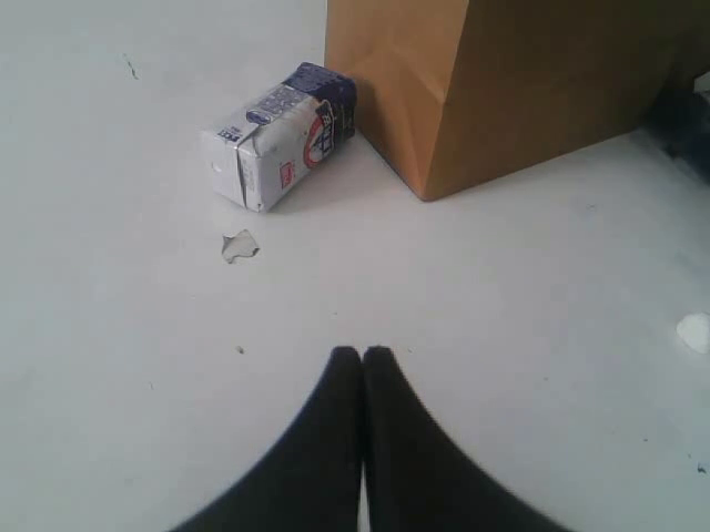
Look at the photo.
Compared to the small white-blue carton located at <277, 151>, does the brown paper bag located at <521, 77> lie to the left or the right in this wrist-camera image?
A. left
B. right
B
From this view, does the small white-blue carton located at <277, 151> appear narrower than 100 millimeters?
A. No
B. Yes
B
